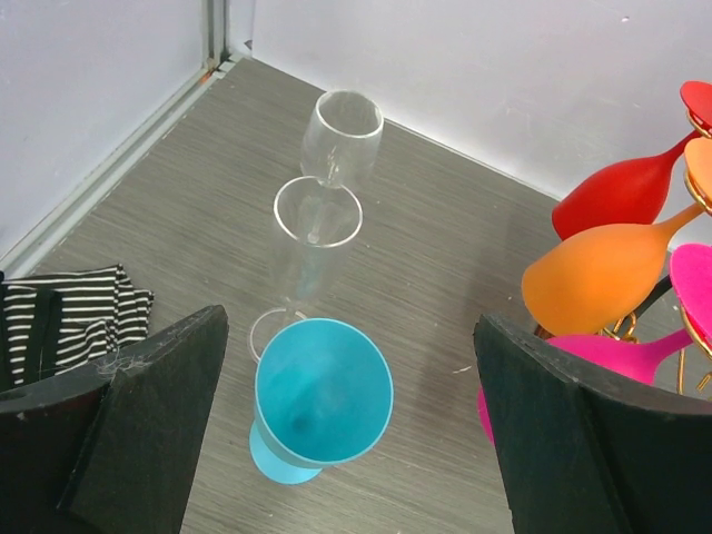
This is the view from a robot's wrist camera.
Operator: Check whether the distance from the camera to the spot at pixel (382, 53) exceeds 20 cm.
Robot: yes
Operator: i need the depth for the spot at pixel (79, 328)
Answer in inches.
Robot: ~15.0 in
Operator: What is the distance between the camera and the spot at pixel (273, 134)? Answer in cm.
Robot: ~57.7 cm
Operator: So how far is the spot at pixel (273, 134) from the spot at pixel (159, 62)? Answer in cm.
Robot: ~17.3 cm
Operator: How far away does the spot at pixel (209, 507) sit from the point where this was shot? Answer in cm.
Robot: ~34.6 cm
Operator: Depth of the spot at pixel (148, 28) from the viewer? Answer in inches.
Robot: ~20.2 in
